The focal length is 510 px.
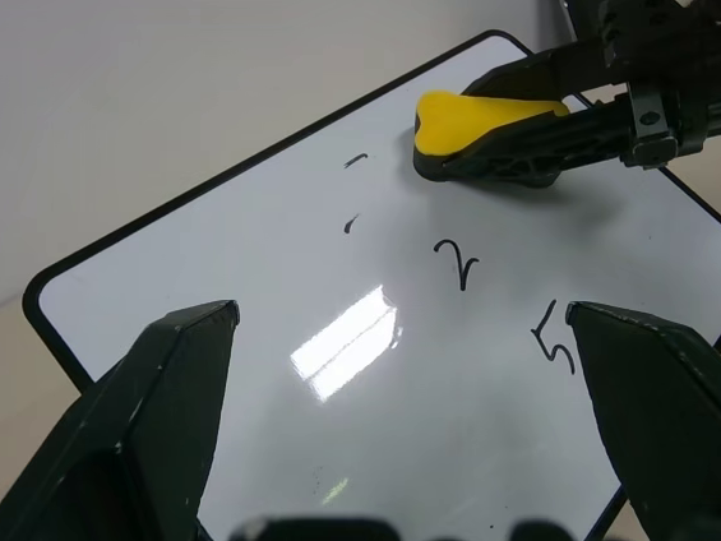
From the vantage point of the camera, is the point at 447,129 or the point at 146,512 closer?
the point at 146,512

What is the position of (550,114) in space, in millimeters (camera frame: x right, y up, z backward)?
(75, 62, -199)

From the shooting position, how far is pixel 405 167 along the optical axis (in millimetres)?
235

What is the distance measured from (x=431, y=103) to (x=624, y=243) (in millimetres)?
109

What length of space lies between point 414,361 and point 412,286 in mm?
33

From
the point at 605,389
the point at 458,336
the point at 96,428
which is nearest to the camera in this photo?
the point at 96,428

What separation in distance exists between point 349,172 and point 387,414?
0.111m

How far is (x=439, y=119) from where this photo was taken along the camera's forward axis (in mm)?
216

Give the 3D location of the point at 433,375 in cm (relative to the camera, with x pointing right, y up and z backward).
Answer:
(2.7, -4.0, -19.0)

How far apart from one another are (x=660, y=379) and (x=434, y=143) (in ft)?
0.510

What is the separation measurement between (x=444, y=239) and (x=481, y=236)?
17 millimetres

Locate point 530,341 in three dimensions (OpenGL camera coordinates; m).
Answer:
(0.068, -0.029, -0.202)

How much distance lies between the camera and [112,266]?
183 mm

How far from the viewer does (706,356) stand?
0.232 feet

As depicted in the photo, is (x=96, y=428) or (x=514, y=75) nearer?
(x=96, y=428)

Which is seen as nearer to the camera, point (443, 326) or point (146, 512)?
point (146, 512)

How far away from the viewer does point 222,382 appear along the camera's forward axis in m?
0.097

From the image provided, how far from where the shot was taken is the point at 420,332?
19.8 centimetres

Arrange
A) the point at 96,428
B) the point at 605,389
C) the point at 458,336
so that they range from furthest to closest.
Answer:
the point at 458,336
the point at 605,389
the point at 96,428

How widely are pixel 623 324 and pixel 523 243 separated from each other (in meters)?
0.141

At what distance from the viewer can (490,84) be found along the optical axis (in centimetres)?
21.8

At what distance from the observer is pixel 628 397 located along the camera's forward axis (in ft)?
0.273

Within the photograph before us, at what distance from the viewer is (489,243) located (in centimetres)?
22.1
